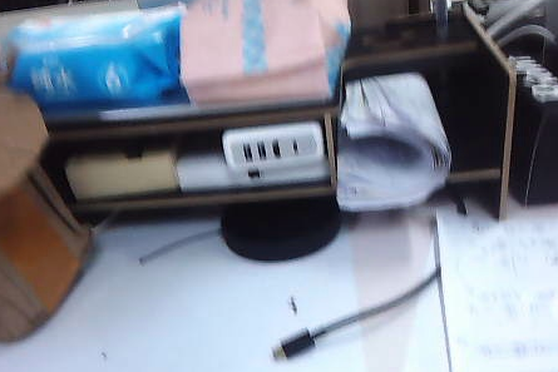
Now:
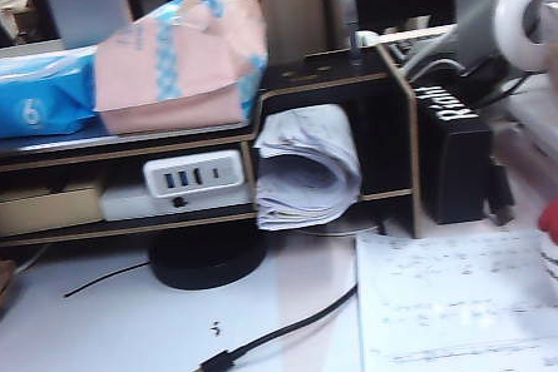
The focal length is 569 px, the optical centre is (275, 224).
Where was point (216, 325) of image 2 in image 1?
[293, 301]
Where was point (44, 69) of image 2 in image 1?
[124, 32]
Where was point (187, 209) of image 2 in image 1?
[264, 182]
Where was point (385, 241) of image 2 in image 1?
[467, 221]
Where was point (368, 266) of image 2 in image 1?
[450, 248]
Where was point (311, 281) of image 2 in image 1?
[389, 261]
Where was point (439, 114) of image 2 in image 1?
[535, 90]
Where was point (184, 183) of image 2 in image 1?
[263, 155]
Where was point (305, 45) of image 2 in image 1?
[385, 6]
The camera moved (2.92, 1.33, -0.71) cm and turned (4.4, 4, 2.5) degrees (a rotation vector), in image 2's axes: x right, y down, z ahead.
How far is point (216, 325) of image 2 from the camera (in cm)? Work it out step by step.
Same point in image 1: (293, 301)
Lens distortion: small
With the camera's turn undone = (293, 301) rotated by (-4.4, -4, -2.5) degrees = (258, 346)
Disparity in x = 258 − 216 = 42 px
Pixels from centre = 258 − 275 = -17 px
Depth = (focal length × move right − pixels from centre × move ahead) ÷ disparity = (569 × 2.92 − (-17) × (-0.71)) ÷ 42 = (1661.48 − 12.07) ÷ 42 = 1649.41 ÷ 42 = 39.3 cm
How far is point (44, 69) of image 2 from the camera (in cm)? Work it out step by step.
Same point in image 1: (124, 32)
Lens distortion: small
With the camera's turn undone = (124, 32) rotated by (-4.4, -4, -2.5) degrees = (77, 84)
Disparity in x = 77 − 44 = 33 px
Pixels from centre = 77 − 275 = -198 px
Depth = (focal length × move right − pixels from centre × move ahead) ÷ disparity = (569 × 2.92 − (-198) × (-0.71)) ÷ 33 = (1661.48 − 140.58) ÷ 33 = 1520.9 ÷ 33 = 46.1 cm
